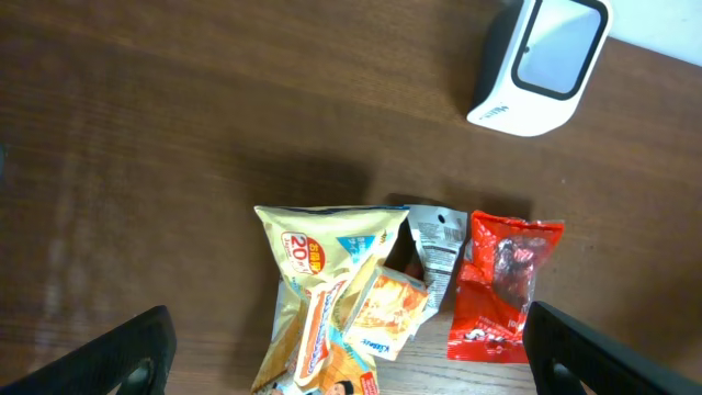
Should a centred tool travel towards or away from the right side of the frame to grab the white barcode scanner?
towards

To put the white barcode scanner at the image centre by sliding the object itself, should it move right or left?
left

